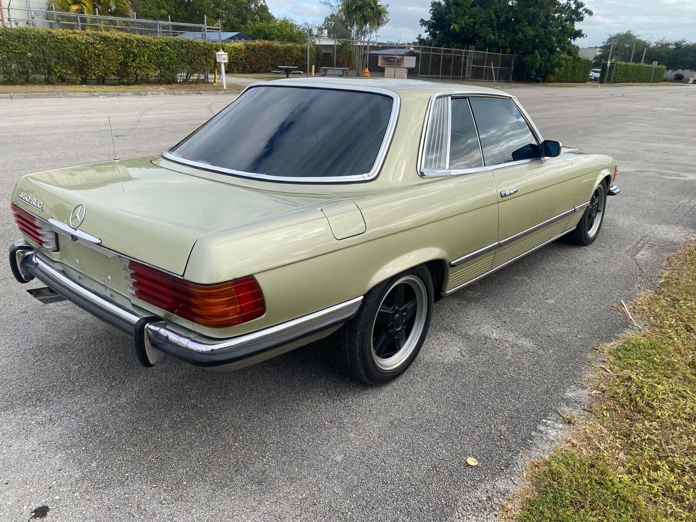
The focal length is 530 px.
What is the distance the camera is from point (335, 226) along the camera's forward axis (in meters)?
2.35

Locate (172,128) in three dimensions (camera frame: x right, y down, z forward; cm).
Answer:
(-360, -270, 1085)

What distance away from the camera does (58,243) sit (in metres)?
2.67

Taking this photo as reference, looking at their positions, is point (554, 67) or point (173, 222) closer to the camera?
point (173, 222)

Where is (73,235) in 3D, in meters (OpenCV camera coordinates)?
(-1.26, -0.12, 2.44)

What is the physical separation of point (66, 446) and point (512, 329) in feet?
9.00

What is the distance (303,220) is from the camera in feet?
7.44

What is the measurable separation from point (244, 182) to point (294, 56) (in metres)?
33.5

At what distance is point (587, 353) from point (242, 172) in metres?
2.40

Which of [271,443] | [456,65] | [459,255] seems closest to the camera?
[271,443]

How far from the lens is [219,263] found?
6.59 feet

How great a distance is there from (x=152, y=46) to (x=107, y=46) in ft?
5.86

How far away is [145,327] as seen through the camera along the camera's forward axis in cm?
218

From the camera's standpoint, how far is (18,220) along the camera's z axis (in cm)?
300

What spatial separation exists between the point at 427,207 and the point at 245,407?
141 centimetres

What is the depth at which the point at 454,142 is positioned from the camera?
328 cm

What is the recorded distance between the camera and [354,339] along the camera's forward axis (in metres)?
2.63

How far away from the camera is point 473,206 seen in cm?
319

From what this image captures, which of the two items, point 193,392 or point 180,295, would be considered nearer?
point 180,295

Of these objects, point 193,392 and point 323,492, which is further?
point 193,392

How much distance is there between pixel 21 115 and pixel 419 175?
11.9 metres

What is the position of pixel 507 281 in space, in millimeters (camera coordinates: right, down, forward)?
(1349, 174, 4477)

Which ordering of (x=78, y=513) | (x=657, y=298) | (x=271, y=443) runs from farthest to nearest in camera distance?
(x=657, y=298), (x=271, y=443), (x=78, y=513)
